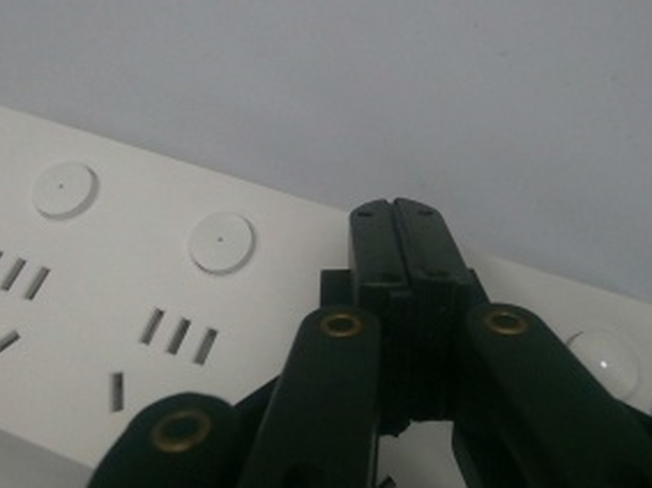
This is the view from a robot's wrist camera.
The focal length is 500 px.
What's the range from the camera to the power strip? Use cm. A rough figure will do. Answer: That's 11 cm.
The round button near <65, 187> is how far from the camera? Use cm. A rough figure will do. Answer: Roughly 12 cm from the viewpoint.
